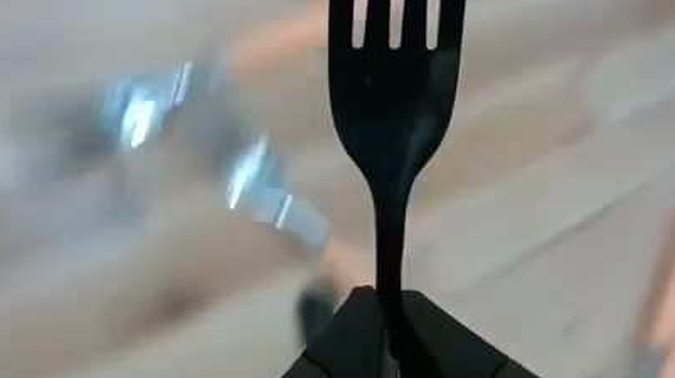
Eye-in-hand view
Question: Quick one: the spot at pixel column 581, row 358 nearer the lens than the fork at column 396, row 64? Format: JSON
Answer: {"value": false}

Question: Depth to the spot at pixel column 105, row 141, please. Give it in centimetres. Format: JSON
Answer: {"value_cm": 22.0}

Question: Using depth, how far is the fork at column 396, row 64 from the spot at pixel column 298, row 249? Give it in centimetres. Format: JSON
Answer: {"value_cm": 14.9}

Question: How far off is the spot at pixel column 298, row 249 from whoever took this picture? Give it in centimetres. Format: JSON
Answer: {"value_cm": 23.8}

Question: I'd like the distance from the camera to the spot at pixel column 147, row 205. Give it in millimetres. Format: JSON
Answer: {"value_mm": 220}

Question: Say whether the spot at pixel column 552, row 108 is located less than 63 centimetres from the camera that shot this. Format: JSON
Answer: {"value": true}

